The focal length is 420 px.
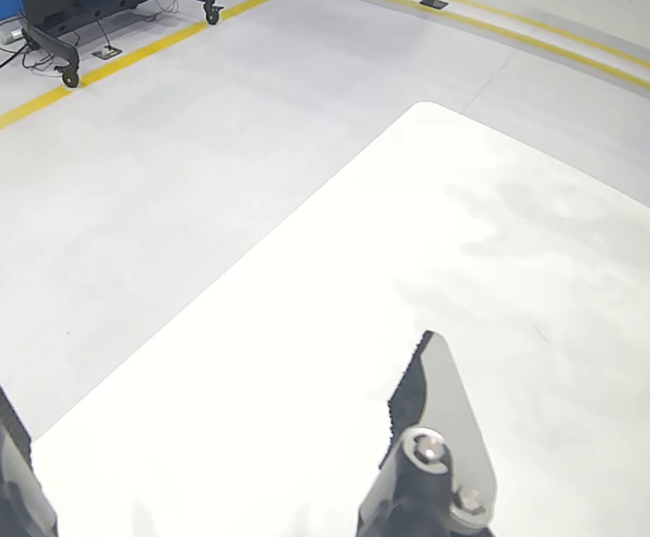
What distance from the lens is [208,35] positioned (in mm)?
2293

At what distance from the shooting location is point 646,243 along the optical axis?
2.155ft

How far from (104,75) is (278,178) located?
1.074m

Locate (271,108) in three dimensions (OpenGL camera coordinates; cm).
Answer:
(-23.1, 69.6, -190.2)

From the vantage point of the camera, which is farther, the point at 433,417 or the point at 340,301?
the point at 340,301

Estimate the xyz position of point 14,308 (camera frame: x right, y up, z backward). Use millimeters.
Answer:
(-847, -99, -988)

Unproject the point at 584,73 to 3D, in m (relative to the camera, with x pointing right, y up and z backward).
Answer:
(1.383, 1.049, -2.730)

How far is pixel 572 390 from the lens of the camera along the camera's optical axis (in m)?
0.462

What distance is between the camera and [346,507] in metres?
0.322

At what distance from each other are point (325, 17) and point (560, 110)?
1351 millimetres

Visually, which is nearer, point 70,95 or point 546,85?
point 70,95

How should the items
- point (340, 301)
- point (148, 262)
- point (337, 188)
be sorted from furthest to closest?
point (148, 262), point (337, 188), point (340, 301)

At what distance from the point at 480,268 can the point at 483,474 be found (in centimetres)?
47.6

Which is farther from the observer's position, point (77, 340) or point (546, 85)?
point (546, 85)

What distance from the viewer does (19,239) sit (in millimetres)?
1147

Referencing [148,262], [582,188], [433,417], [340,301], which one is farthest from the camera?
[148,262]

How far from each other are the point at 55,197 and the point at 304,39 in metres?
1.681

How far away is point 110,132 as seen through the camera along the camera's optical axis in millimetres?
1590

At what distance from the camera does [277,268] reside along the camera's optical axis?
0.468 metres

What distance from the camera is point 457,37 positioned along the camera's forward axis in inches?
108.47

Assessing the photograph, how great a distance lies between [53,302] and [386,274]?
0.974 meters

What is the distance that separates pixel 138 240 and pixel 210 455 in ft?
3.545

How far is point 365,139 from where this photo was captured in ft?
6.085
